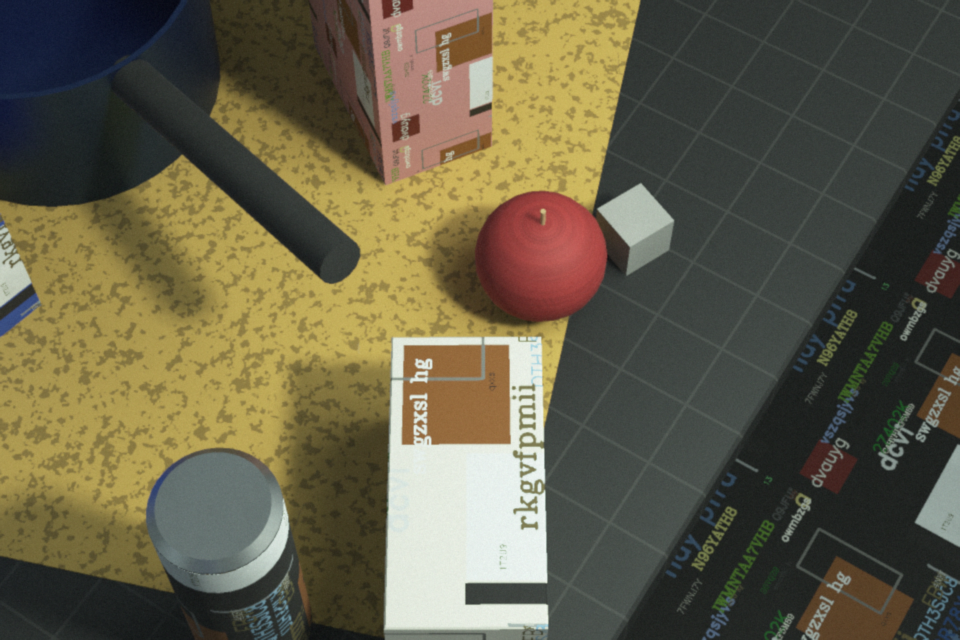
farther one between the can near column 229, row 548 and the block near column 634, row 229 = the block
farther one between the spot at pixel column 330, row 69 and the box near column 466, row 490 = the spot at pixel column 330, row 69
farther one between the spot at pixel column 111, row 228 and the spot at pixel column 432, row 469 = the spot at pixel column 111, row 228
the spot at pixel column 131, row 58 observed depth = 81cm
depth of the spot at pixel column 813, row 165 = 89cm
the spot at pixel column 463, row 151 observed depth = 89cm
